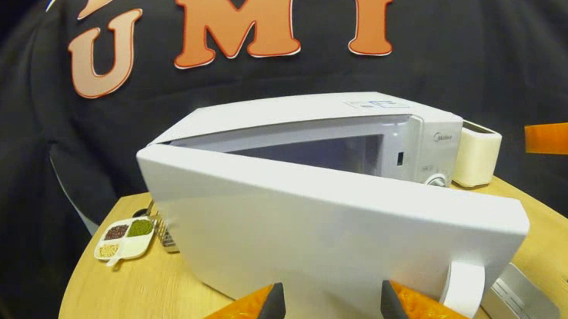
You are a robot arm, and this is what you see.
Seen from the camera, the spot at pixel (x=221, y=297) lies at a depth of 0.309 m.
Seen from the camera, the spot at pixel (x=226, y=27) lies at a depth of 0.607 m.
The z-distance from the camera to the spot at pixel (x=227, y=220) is 0.189 m.
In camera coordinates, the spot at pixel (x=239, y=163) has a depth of 0.178 m.
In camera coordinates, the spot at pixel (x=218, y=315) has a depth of 0.098 m.
